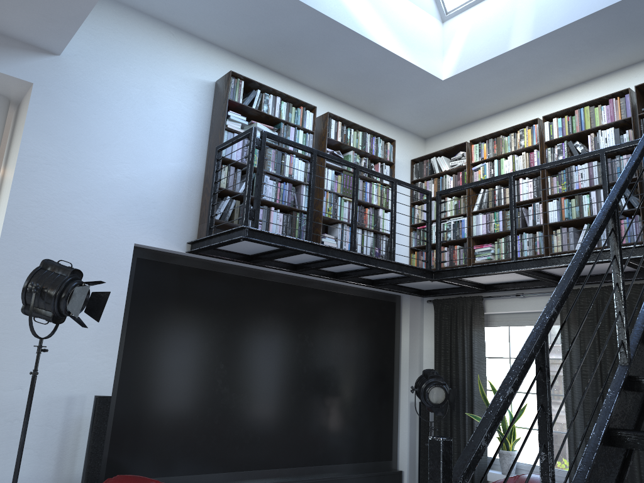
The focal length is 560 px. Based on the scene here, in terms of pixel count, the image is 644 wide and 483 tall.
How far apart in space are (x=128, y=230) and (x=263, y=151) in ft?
4.30

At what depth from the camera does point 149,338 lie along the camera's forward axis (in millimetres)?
4712

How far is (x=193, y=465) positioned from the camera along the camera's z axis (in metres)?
4.77

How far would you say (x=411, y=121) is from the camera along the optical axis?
22.6 feet

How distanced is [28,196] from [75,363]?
1310 mm

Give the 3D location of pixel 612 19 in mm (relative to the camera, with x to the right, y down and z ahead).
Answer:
(2488, -1705, 4767)

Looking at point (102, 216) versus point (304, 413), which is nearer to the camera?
point (102, 216)

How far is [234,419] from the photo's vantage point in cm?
509

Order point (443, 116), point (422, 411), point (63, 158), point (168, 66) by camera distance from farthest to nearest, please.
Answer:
point (443, 116) > point (422, 411) > point (168, 66) > point (63, 158)

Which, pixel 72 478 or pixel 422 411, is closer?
pixel 72 478

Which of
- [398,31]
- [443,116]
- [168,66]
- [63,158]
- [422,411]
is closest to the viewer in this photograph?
[63,158]

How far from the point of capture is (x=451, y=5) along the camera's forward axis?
5.94 metres

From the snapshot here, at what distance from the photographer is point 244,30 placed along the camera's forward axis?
5.23 m

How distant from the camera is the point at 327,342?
5.91 m

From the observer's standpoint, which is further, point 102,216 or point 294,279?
point 294,279

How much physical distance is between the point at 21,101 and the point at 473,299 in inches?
189

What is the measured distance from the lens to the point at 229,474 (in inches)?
195

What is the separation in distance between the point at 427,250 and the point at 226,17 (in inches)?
116

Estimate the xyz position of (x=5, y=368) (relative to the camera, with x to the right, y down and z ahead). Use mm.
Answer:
(-2222, 1046, 3910)

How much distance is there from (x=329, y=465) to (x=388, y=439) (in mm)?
882

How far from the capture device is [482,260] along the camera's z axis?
5966 mm

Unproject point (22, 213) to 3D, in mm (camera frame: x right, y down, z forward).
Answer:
(-2227, -42, 4151)

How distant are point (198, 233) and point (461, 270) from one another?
2.49m
